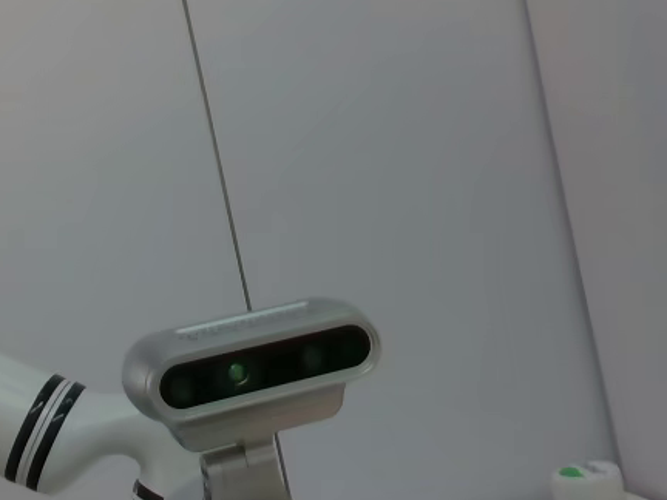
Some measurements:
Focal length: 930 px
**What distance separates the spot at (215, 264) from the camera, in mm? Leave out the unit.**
888

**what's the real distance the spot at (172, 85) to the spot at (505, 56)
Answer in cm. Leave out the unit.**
33.5

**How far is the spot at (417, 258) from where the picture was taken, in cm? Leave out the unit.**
93.4

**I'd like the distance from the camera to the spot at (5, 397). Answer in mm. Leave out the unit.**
458

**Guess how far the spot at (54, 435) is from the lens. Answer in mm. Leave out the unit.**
457

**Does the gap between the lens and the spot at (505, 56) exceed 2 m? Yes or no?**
no

